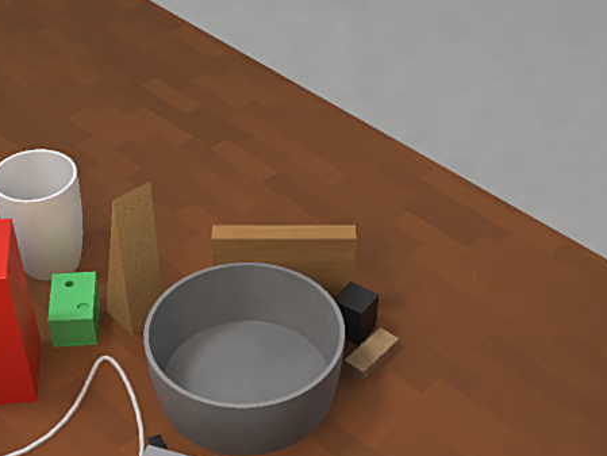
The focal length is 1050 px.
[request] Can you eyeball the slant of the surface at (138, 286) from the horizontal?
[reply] 90 degrees
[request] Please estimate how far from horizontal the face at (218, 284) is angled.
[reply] 86 degrees
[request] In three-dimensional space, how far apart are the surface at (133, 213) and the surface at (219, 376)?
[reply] 180 mm
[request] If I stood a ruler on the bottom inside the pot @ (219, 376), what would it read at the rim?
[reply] 71 mm
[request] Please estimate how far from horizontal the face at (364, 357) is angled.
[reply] 1 degree
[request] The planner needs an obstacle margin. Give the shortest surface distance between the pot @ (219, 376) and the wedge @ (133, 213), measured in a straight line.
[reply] 36 mm
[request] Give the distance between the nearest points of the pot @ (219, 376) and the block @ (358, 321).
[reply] 20 mm
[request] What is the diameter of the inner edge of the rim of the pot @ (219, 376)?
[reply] 177 mm
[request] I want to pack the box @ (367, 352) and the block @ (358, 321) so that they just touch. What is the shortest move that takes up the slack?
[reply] 7 mm
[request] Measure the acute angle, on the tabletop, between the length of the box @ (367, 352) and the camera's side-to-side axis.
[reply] 50 degrees
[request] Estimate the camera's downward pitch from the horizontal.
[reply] 40 degrees
